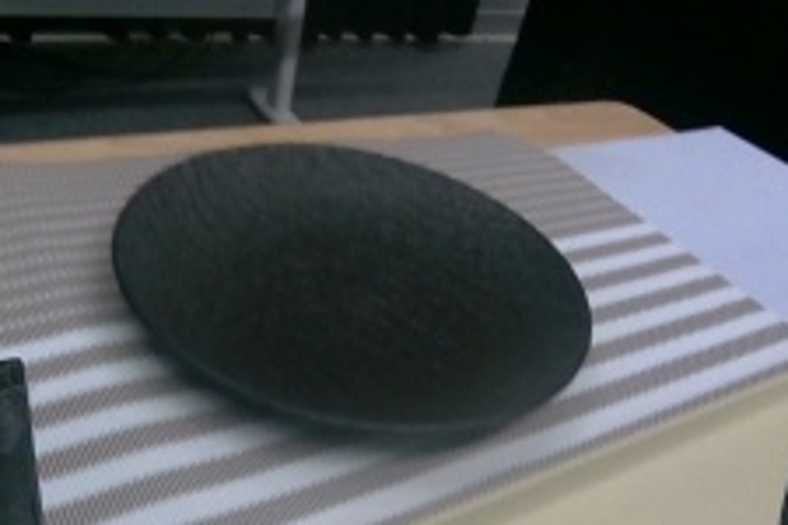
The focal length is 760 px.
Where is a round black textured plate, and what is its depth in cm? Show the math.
Position in the image: (337, 281)
Endpoints: (119, 218), (581, 360)
Apparent span = √((581 - 119)² + (360 - 218)²) = 483 px
Real span ≈ 20.2 cm
Depth = focal length × real span / apparent span = 760 × 20.2 / 483 = 31.8 cm
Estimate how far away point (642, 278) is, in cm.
41.7
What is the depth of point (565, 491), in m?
0.28
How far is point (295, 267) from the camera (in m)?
0.34
